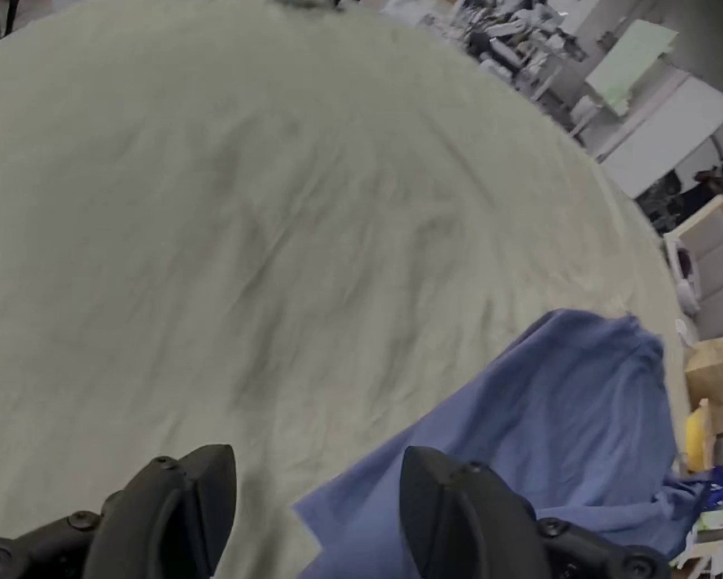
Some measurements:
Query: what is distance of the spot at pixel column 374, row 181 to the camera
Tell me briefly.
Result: 23.8 cm, roughly.
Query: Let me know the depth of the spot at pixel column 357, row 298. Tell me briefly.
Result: Around 18.1 cm.
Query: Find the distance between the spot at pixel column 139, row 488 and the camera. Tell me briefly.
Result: Somewhere near 5.1 cm.
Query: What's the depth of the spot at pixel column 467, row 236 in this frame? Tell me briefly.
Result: The camera is 25.3 cm from the spot at pixel column 467, row 236.
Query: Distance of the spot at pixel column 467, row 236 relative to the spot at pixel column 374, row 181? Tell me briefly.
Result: ~8.8 cm
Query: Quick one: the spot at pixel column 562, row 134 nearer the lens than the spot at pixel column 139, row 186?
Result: no
